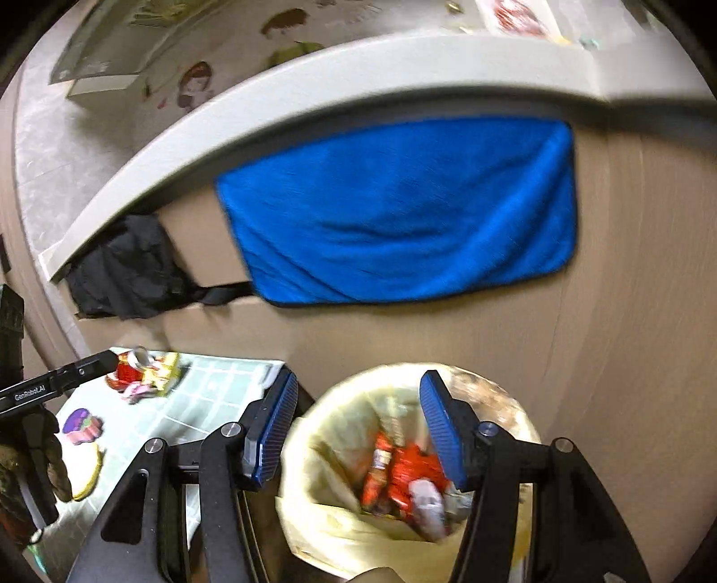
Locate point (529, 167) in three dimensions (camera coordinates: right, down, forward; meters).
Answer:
(0.149, -0.118, 0.183)

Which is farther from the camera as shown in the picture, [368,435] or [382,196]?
[368,435]

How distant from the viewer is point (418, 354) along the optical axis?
31.9cm

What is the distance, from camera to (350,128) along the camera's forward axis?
0.206m

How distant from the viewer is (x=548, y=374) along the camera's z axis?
0.297 metres

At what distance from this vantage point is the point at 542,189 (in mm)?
187

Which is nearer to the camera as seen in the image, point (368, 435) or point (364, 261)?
point (364, 261)

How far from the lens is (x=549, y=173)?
0.178 m

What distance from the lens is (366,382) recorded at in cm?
29.4

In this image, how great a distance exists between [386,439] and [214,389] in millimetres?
241

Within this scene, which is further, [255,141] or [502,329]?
[502,329]

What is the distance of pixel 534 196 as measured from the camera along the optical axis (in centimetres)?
19.2

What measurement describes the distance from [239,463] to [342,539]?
154 millimetres

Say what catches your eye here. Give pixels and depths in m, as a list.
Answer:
- pale packet (426, 498): 0.241 m
- trash bin (323, 453): 0.247 m
- grey tabletop (313, 76): 0.168 m

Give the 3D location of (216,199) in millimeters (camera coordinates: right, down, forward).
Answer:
(-160, -118, 267)

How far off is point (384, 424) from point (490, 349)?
15.4 centimetres

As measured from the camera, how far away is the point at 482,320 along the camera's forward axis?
0.914ft

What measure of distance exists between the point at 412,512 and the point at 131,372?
509 millimetres
